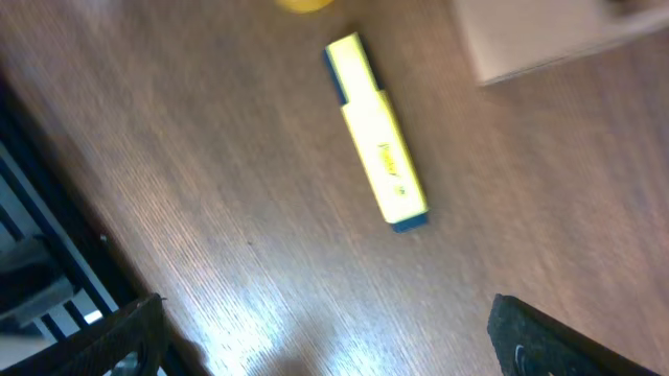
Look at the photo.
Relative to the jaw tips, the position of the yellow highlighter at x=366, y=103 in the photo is higher.
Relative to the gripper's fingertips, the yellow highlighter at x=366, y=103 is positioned 0.8 inches to the right, 1.3 inches up and 5.0 inches forward.
